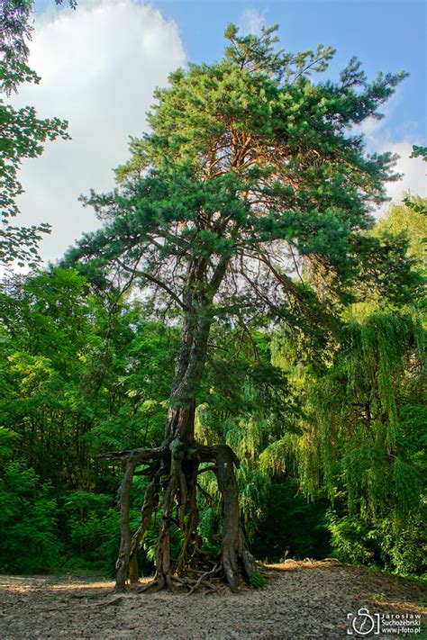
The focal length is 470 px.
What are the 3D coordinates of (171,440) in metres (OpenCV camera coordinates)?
(-0.59, 1.69, 6.60)

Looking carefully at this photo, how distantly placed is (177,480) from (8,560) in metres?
6.10

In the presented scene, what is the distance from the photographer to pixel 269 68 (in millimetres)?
7094

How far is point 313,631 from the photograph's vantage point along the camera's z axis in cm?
433

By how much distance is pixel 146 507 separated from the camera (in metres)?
6.45

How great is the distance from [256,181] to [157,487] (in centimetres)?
439

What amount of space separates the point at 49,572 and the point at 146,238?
8.18 meters

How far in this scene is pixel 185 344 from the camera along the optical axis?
21.6 ft

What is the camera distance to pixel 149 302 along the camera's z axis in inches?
287

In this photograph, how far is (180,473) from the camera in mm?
6395

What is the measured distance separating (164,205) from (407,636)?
4.79 m

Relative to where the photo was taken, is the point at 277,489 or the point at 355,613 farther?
the point at 277,489

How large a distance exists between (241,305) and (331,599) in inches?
138

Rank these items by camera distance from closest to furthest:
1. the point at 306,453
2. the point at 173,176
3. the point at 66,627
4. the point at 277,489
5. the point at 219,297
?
1. the point at 66,627
2. the point at 173,176
3. the point at 219,297
4. the point at 306,453
5. the point at 277,489

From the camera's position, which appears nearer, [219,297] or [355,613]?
[355,613]

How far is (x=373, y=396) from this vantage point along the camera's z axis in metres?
7.23

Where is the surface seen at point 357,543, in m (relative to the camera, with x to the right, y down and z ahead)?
(2.64, 4.11, 8.68)

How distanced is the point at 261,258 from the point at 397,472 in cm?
349

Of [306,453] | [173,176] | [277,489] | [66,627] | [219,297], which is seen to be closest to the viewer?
[66,627]

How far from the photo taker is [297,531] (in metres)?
10.7

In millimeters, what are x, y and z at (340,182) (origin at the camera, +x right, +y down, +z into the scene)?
(1562, -1701, 5820)

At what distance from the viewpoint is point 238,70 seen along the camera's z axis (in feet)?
21.6

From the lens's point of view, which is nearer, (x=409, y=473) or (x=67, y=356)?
(x=409, y=473)
